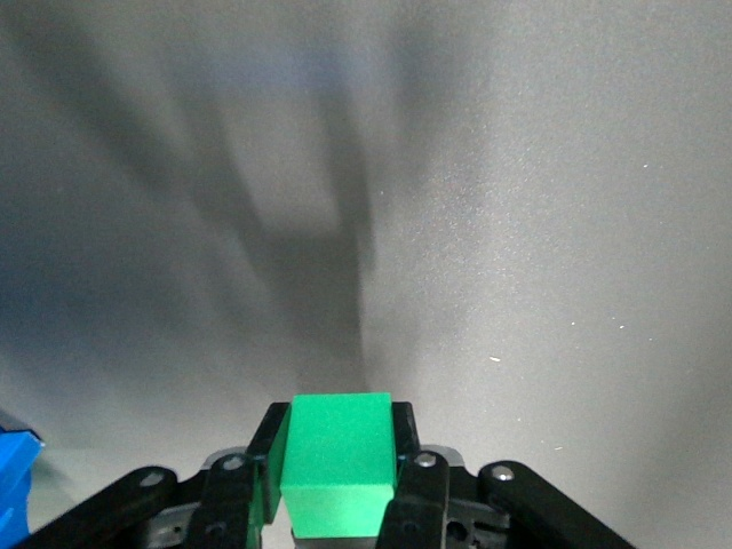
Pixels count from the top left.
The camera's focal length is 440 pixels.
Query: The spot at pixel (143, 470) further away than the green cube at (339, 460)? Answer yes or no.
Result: no
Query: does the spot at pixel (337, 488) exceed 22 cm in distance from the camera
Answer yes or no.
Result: no
